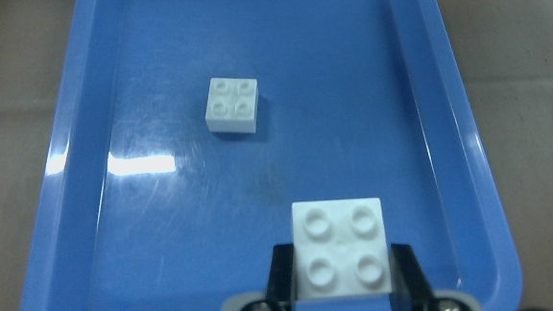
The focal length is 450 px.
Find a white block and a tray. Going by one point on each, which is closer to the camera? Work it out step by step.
White block: at (338, 235), depth ≈ 15.1 cm
Tray: at (165, 212), depth ≈ 28.1 cm
Compare the depths: 15.1 < 28.1
Closer: white block
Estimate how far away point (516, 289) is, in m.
0.236
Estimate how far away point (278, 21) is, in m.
0.360
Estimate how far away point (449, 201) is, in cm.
28.5
